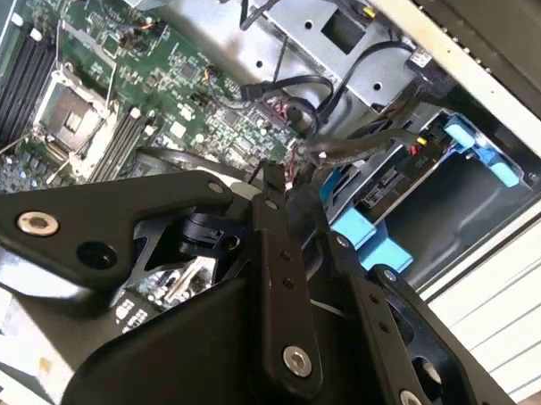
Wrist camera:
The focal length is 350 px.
does the camera sit more than 32 cm from the disk located at (395, 183) No
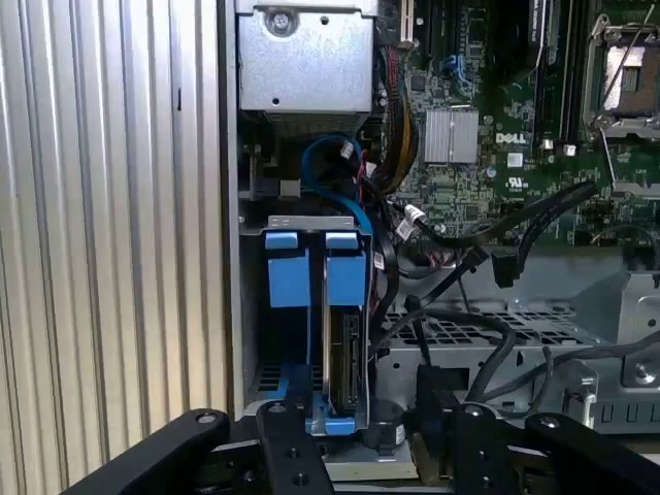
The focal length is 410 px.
does the camera sit more than 50 cm from the disk located at (347, 355) No
